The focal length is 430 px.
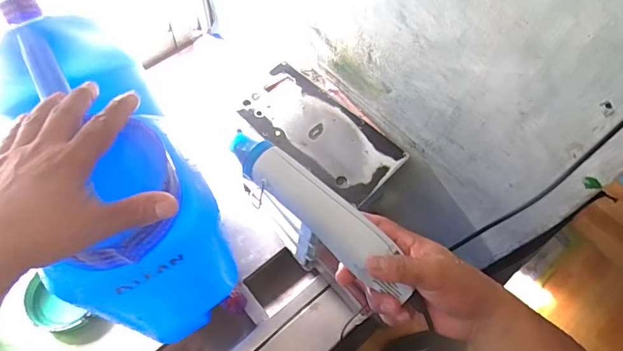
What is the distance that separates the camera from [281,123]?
0.600m

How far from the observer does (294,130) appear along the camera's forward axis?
1.961ft

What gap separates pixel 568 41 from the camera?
0.344 meters

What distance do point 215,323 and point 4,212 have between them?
0.577 meters

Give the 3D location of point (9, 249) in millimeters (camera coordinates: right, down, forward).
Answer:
(-191, 47, 270)

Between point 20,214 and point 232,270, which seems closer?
point 20,214

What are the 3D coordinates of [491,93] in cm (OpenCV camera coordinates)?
(18.4, -8.4, 43.7)

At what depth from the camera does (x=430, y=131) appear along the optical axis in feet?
1.805

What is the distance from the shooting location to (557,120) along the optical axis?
39.6cm

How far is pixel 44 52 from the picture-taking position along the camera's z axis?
41.5 centimetres

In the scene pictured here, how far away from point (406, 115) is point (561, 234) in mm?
1235

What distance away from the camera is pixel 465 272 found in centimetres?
36.0

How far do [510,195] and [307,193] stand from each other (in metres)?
0.261

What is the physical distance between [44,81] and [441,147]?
44.7 centimetres

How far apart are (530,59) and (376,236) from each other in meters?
0.209

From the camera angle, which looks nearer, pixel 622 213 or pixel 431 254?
pixel 431 254

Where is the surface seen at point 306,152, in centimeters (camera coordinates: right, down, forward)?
(-0.6, -3.1, 57.8)

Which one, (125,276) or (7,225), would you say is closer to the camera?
(7,225)

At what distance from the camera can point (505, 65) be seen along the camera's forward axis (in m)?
0.403

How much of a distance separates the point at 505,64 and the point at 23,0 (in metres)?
0.497

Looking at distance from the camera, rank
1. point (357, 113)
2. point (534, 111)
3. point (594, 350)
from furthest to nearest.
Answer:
point (594, 350) > point (357, 113) > point (534, 111)

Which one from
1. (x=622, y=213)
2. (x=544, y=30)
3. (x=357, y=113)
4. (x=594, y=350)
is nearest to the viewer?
(x=544, y=30)

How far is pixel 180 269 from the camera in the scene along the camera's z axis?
1.434ft
